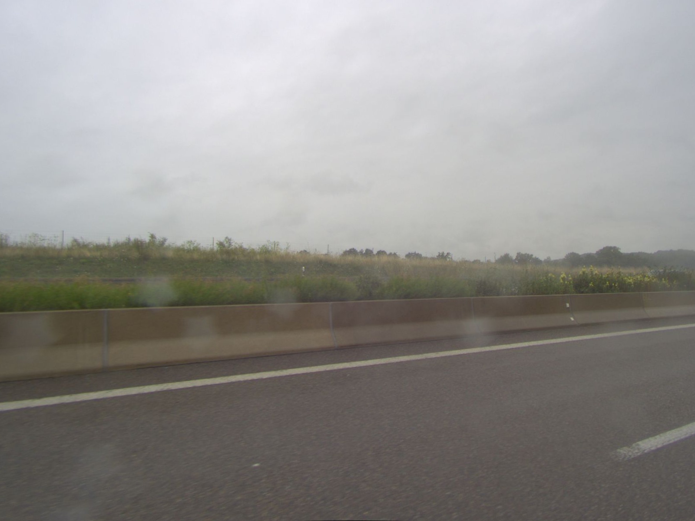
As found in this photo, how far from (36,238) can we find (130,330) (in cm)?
2772

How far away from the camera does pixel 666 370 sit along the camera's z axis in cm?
629

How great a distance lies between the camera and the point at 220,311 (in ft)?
22.4

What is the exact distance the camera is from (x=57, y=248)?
27.0 meters

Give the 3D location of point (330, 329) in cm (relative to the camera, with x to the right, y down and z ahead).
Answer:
(-30, 119, 770)

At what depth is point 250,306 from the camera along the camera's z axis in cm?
720

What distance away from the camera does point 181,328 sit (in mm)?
6522

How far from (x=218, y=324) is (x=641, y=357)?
722 centimetres

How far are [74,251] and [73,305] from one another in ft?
74.4

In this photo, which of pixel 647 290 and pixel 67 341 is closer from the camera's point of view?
pixel 67 341

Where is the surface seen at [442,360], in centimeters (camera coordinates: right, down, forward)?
(158, 158, 701)

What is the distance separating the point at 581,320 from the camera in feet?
36.7

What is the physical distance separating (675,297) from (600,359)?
31.2ft

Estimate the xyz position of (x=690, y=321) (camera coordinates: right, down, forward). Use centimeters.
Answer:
(976, 165, 1194)

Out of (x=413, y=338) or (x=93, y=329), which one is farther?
(x=413, y=338)

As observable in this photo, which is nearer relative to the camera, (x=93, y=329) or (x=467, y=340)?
(x=93, y=329)

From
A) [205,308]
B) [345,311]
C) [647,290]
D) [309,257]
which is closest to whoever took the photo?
[205,308]

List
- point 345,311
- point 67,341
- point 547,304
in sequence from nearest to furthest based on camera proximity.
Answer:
point 67,341 → point 345,311 → point 547,304

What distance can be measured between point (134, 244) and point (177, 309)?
977 inches

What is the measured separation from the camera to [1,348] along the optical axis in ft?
17.8

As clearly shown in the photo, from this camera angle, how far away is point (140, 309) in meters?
6.51

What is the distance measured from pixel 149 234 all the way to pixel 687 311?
29816 mm

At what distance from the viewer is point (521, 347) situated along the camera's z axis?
797cm
